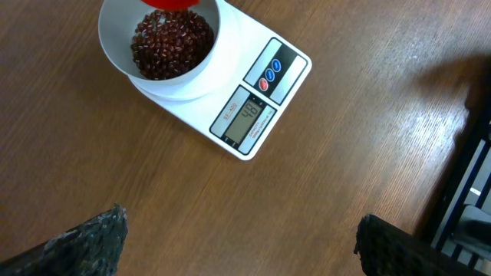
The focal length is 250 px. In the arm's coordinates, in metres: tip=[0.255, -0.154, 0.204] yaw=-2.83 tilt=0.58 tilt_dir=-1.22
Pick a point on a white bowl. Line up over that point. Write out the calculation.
White bowl: pixel (123, 12)
Going straight down, the gripper lands at: (249, 188)
Gap right in the picture: about -0.136 m
Gap up in the picture: about 0.189 m
Picture right, in the arm's axes = (cos(yaw), sin(yaw)) = (cos(-2.83), sin(-2.83)) = (-0.952, -0.307)
Picture up, in the arm's axes = (-sin(yaw), cos(yaw)) = (0.307, -0.952)
Move = gap right * picture right + gap up * picture up = -0.136 * (-0.952, -0.307) + 0.189 * (0.307, -0.952) = (0.187, -0.138) m
Target = tip + move = (0.255, -0.154) + (0.187, -0.138) = (0.442, -0.292) m
Length of the move = sqrt(0.187^2 + (-0.138)^2) = 0.232 m
Lined up already (within 0.02 m)? 0.232 >= 0.02, so no
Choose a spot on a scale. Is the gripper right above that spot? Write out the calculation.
Scale: pixel (231, 103)
Going straight down, the gripper lands at: (249, 188)
Gap right in the picture: about -0.023 m
Gap up in the picture: about 0.102 m
Picture right, in the arm's axes = (cos(yaw), sin(yaw)) = (cos(-2.83), sin(-2.83)) = (-0.952, -0.307)
Picture up, in the arm's axes = (-sin(yaw), cos(yaw)) = (0.307, -0.952)
Move = gap right * picture right + gap up * picture up = -0.023 * (-0.952, -0.307) + 0.102 * (0.307, -0.952) = (0.053, -0.090) m
Target = tip + move = (0.255, -0.154) + (0.053, -0.090) = (0.308, -0.244) m
Length of the move = sqrt(0.053^2 + (-0.090)^2) = 0.104 m
Lined up (within 0.02 m)? 0.104 >= 0.02, so no
